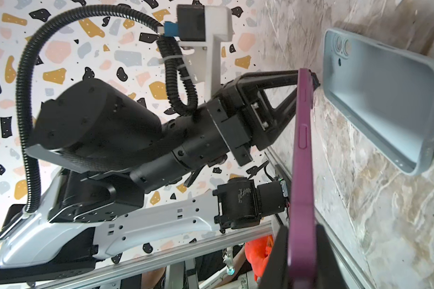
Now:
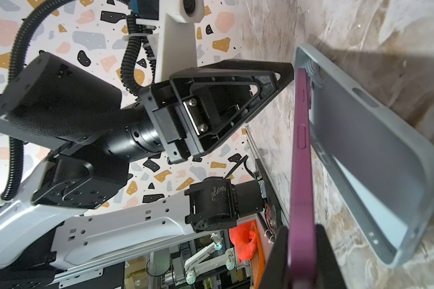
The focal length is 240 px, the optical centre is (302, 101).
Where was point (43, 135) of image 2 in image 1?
moved
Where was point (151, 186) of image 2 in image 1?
[172, 197]
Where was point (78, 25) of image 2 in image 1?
[119, 44]
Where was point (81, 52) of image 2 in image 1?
[120, 69]
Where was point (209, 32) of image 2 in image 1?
[232, 51]
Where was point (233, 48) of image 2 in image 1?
[253, 65]
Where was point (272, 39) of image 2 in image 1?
[297, 40]
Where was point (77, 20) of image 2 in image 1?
[119, 41]
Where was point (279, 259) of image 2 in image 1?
on the gripper
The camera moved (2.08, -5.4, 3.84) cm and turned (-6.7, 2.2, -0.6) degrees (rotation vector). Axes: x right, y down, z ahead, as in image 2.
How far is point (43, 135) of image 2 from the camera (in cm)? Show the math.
Same point in image 1: it moved, so can't triangulate
Estimated depth ~ 19.5 cm
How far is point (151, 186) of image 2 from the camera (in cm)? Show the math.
Same point in image 1: (172, 197)
Lens distortion: small, but non-square pixels can throw off triangulation
Estimated depth ~ 74.1 cm
